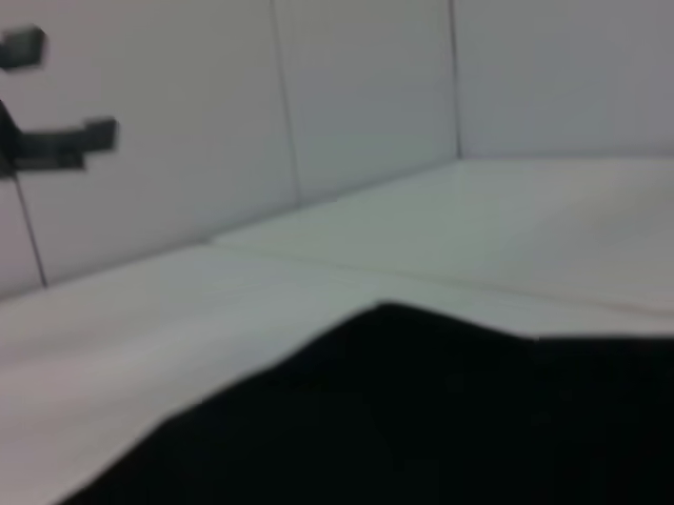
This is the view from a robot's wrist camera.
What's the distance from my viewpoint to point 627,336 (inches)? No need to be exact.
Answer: Approx. 16 in
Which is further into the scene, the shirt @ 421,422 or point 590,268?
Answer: Point 590,268
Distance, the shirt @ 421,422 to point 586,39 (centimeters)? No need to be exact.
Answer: Approx. 88 cm
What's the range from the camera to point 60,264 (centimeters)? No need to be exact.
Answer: Approx. 77 cm
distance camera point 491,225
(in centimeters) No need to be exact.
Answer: Approx. 75 cm
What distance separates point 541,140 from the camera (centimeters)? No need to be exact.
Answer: Approx. 114 cm
